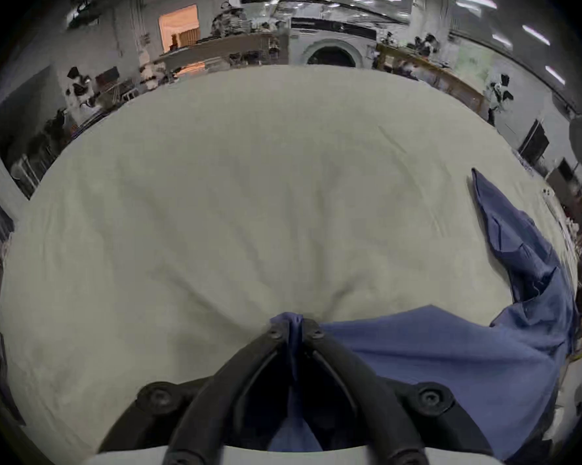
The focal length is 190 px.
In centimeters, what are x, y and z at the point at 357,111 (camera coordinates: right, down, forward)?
(10.9, -20.1, 25.4)

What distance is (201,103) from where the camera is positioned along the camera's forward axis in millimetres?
269

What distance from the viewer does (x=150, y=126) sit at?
23.4 centimetres

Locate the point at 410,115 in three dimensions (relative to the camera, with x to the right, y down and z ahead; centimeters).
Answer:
(23.4, -23.5, 27.5)

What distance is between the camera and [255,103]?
25.2cm

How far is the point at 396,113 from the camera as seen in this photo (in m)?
0.268

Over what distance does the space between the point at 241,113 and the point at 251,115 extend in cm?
2.1

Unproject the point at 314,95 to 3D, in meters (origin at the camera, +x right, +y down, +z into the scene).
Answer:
(0.041, -0.249, 0.280)

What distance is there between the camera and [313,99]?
270mm

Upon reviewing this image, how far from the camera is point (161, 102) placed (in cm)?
31.4

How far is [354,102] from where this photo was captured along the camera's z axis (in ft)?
0.899

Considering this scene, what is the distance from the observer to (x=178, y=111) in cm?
25.8

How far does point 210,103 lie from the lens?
0.265m
